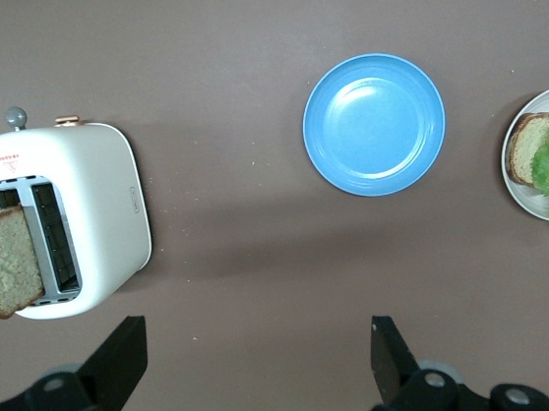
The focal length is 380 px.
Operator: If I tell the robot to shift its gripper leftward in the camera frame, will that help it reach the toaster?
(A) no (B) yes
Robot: B
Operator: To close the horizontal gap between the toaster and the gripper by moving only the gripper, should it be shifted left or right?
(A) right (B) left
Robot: B
